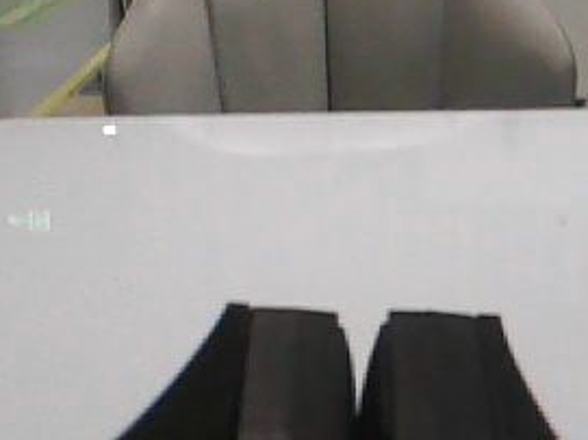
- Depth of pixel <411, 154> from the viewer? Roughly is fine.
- 0.83 m
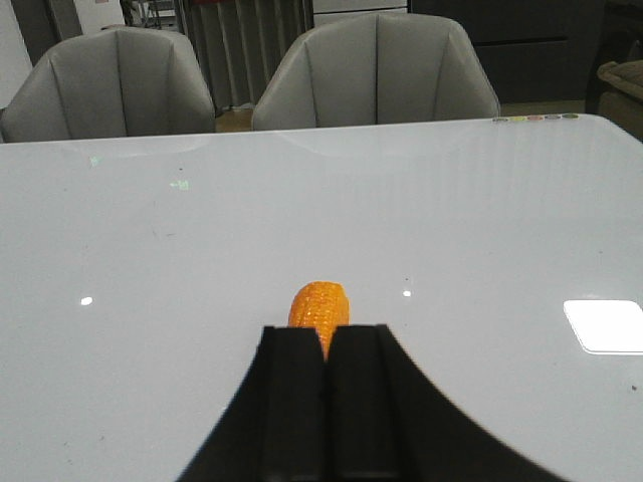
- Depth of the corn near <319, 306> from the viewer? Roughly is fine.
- 0.35 m
